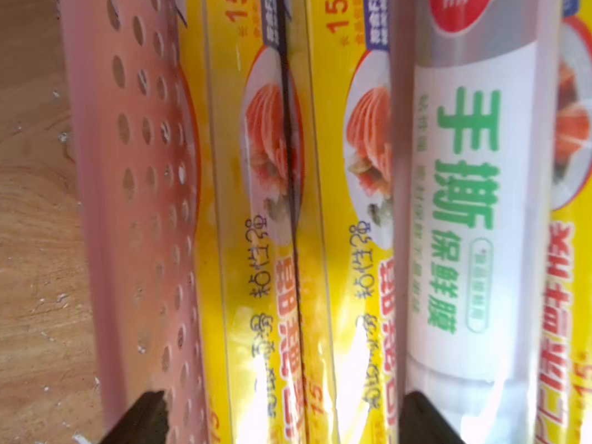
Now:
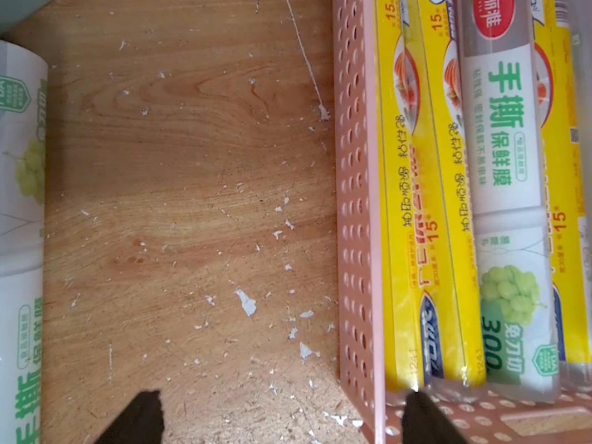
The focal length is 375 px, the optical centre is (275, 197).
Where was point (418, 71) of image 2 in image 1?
[302, 115]
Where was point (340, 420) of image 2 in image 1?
out of view
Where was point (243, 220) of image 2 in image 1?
[72, 344]
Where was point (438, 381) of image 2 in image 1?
out of view
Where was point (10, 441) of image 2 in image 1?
out of view
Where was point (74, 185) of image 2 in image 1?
out of view
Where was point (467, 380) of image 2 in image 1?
out of view
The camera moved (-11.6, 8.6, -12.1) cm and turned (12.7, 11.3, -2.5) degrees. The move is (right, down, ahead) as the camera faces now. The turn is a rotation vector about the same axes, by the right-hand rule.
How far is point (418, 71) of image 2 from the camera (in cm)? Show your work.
Same point in image 1: (302, 115)
Lens distortion: small, but non-square pixels can throw off triangulation
Depth ≈ 25.9 cm
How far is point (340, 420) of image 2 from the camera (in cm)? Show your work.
Same point in image 1: out of view, so can't triangulate
Depth ≈ 26.4 cm
